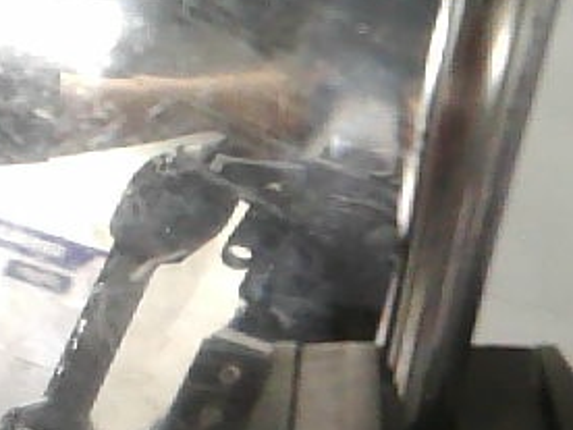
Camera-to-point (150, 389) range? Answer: Approx. 17.5 centimeters.
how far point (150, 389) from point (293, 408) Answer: Approx. 7.1 centimeters.
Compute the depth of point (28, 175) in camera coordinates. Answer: Approx. 17.9 centimeters.
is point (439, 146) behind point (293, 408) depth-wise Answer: Yep.
